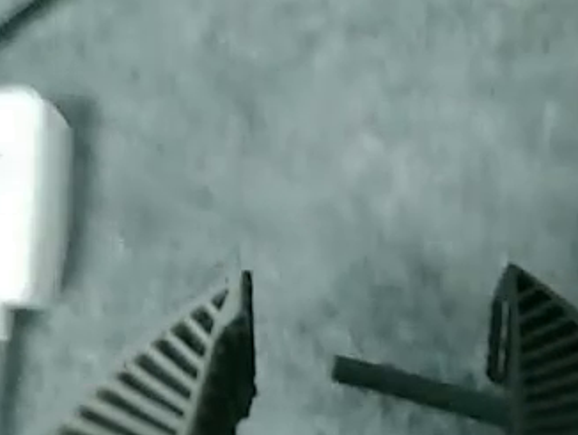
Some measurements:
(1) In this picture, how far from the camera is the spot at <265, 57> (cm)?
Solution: 20.6 cm
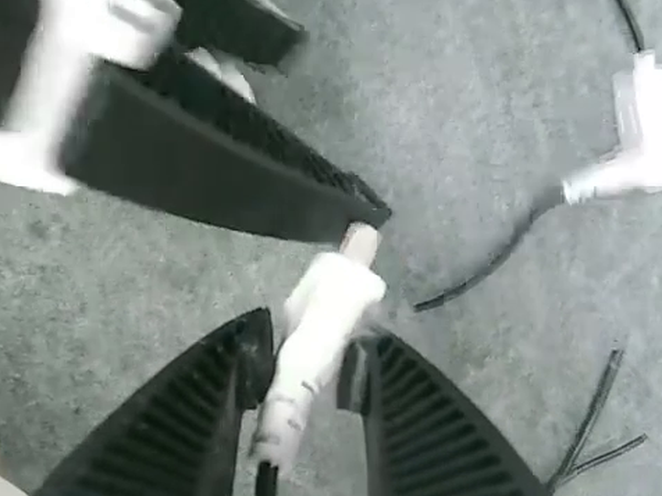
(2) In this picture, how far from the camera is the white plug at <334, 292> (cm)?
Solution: 11.3 cm
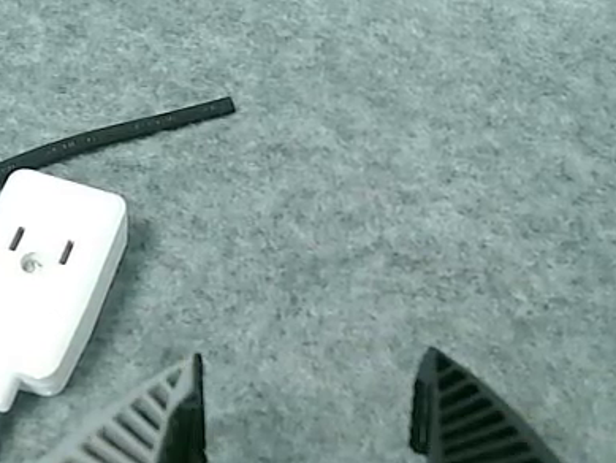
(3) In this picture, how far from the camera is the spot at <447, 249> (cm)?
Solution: 20.9 cm
